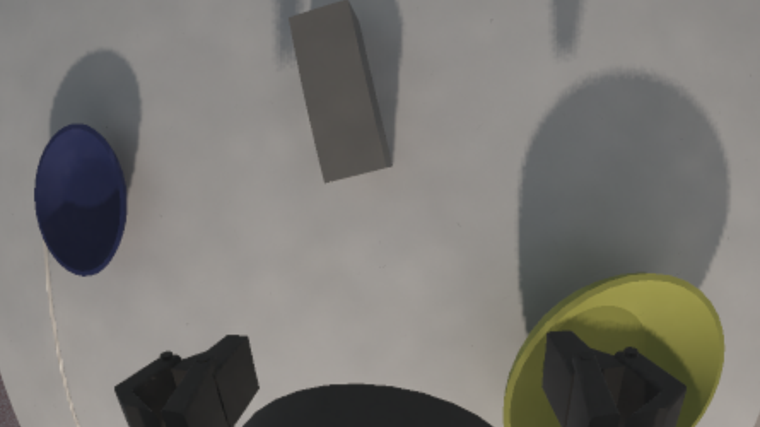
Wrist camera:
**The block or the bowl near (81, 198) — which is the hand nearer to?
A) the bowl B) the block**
B)

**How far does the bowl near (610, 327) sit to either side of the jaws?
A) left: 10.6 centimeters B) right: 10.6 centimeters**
B)

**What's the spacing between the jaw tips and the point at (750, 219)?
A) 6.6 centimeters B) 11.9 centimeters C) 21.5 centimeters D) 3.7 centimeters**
C)

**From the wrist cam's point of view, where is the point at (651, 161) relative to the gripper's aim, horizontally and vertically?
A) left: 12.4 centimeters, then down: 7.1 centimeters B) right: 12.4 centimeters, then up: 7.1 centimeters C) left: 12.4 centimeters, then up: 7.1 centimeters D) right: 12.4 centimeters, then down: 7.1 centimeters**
B)

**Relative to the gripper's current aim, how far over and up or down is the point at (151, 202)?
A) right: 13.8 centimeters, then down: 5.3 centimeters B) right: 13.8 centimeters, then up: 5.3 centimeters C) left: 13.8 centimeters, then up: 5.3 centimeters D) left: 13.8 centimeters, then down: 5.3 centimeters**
C)

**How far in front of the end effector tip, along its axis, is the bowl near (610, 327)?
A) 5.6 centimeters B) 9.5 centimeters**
A)

